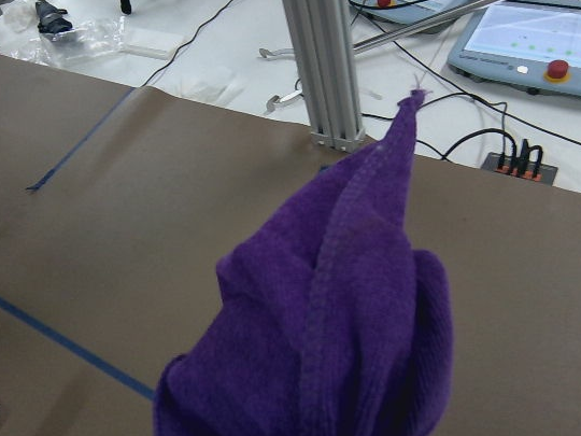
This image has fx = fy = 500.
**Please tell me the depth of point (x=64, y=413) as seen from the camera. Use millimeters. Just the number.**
518

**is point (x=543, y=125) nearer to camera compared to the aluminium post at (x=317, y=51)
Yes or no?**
no

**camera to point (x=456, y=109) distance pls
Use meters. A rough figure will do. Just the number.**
0.81

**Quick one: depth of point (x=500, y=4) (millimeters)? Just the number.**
895

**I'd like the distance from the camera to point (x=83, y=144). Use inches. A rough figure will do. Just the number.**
31

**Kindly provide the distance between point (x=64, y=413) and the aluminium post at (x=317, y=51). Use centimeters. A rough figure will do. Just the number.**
47

